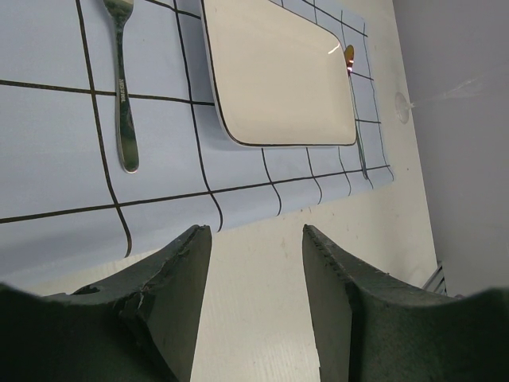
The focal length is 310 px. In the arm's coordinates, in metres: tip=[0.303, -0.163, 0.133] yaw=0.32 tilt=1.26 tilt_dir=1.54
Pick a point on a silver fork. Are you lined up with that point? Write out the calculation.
Silver fork: at (131, 165)
Spot straight below the gripper: (150, 242)
Offset right in the picture ≈ -0.016 m
Offset up in the picture ≈ 0.055 m
Picture right, in the arm's axes = (cos(yaw), sin(yaw)) = (cos(0.32), sin(0.32)) = (0.949, 0.315)
Picture up, in the arm's axes = (-sin(yaw), cos(yaw)) = (-0.315, 0.949)
Move = offset right * picture right + offset up * picture up = -0.016 * (0.949, 0.315) + 0.055 * (-0.315, 0.949) = (-0.033, 0.047) m
Goal = tip + move = (0.303, -0.163) + (-0.033, 0.047) = (0.270, -0.116) m
Distance to move = sqrt((-0.033)^2 + 0.047^2) = 0.057 m
Lined up (within 0.02 m)? 0.057 >= 0.02, so no
